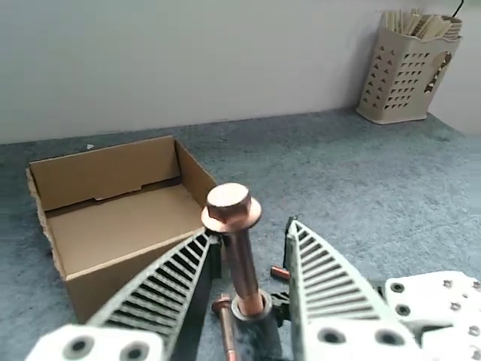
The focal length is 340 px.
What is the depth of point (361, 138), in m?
0.58
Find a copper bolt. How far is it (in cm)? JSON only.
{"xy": [221, 306], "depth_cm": 27.7}
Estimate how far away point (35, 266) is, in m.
0.30
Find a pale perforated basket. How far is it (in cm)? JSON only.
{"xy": [409, 65], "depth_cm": 58.8}
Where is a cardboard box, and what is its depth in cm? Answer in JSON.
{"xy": [116, 206], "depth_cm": 36.6}
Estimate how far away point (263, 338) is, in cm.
14.4
